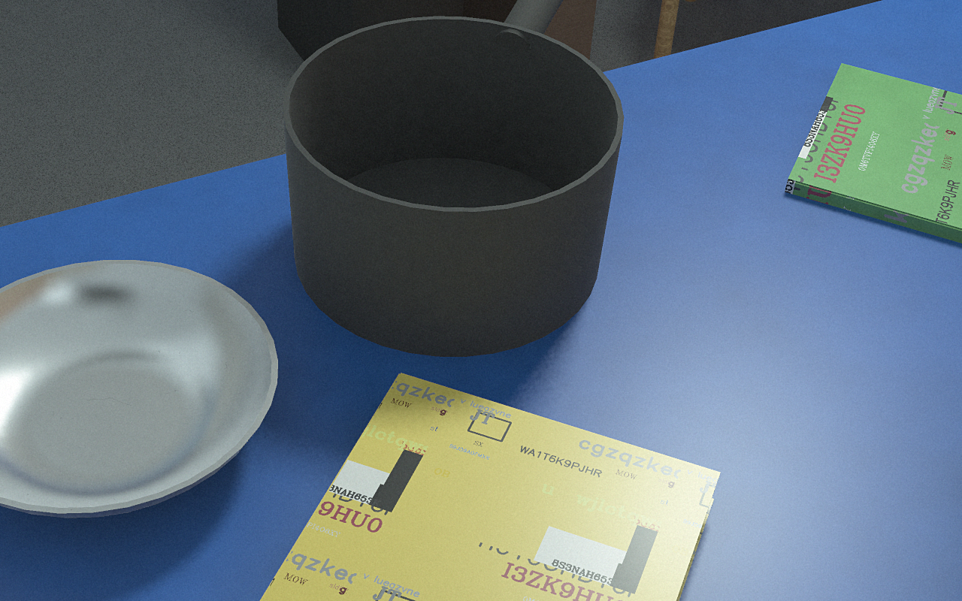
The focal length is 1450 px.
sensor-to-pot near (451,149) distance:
33.1 in
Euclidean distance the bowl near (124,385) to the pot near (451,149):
9.7 in
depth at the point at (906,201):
32.5 in
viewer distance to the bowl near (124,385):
27.3 in
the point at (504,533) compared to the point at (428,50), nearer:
The point at (504,533)
